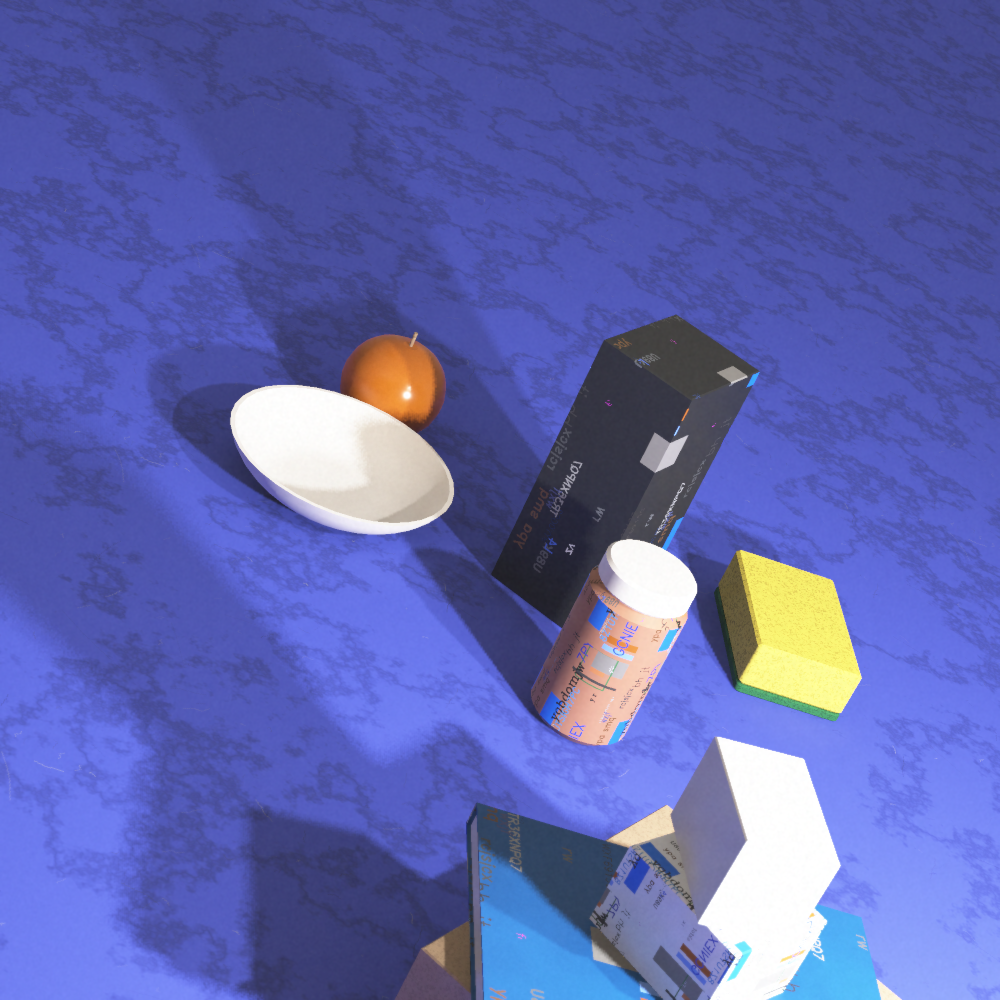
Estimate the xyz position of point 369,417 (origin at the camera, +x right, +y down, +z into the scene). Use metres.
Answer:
(-0.084, -0.053, 1.466)

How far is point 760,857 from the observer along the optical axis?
0.95 m

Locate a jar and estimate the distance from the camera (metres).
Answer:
(614, 643), 1.258 metres

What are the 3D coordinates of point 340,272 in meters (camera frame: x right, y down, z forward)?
(-0.119, -0.169, 1.687)

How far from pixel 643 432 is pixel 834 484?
0.42 meters

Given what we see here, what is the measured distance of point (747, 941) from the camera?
0.97 m

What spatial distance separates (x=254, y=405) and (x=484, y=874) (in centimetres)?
48.6

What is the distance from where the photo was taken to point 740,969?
97.7 cm

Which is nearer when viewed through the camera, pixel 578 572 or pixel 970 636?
pixel 578 572

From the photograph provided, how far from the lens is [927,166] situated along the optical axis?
2.48 metres

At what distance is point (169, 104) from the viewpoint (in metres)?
1.82

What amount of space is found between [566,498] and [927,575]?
0.40 meters

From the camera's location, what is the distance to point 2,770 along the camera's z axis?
109.0cm

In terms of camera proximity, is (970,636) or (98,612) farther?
(970,636)

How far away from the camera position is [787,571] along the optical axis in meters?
1.49

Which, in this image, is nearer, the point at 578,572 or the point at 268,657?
the point at 268,657

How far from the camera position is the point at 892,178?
2.40m

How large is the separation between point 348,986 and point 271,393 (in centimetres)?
48.3
